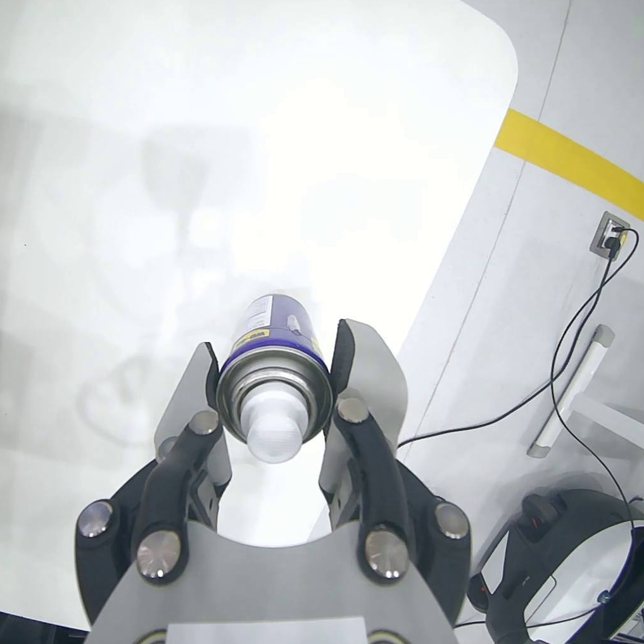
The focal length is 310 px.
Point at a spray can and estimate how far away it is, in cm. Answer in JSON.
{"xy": [275, 392], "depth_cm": 9.4}
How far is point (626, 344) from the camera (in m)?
0.92
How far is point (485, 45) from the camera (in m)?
0.17
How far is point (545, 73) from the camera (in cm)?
67.0
